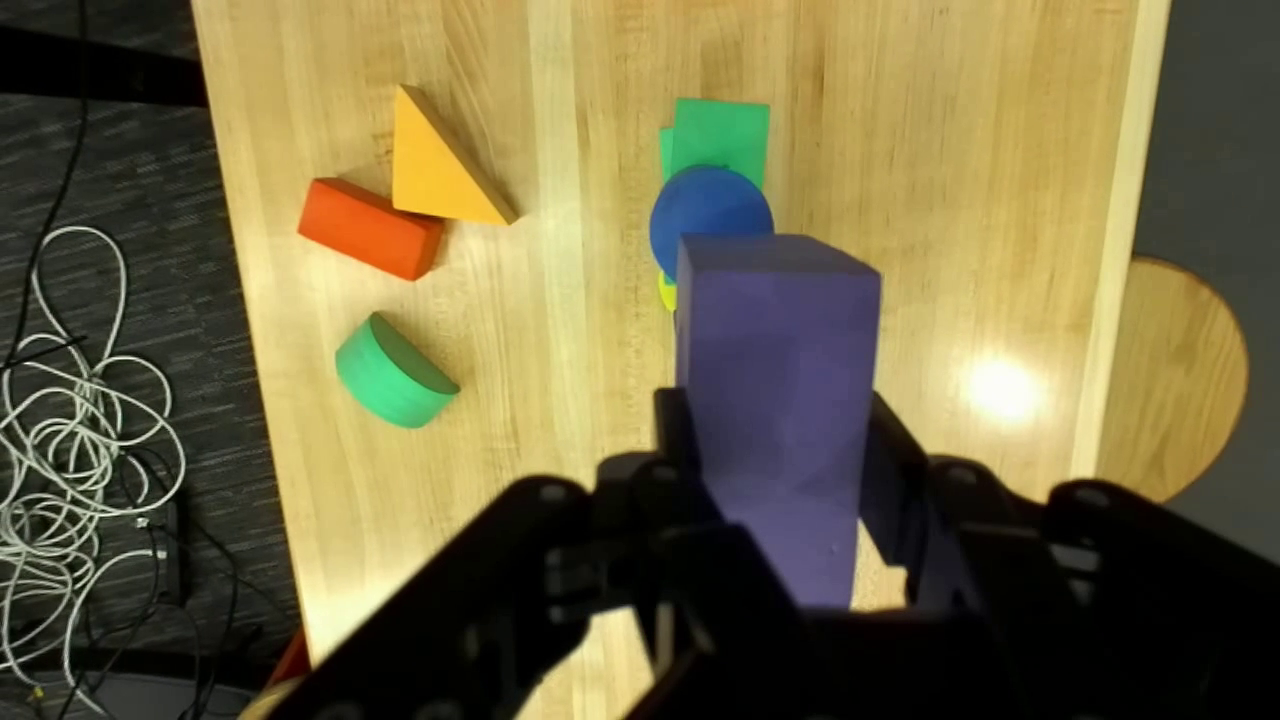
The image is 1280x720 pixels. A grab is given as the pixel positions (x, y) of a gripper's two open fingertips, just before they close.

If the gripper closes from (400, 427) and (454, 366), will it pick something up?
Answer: Yes

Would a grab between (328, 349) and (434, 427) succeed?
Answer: Yes

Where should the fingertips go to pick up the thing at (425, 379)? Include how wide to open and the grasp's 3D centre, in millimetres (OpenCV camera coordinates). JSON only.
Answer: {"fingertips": [[354, 319], [458, 403]], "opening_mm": 90, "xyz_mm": [-160, 1, 504]}

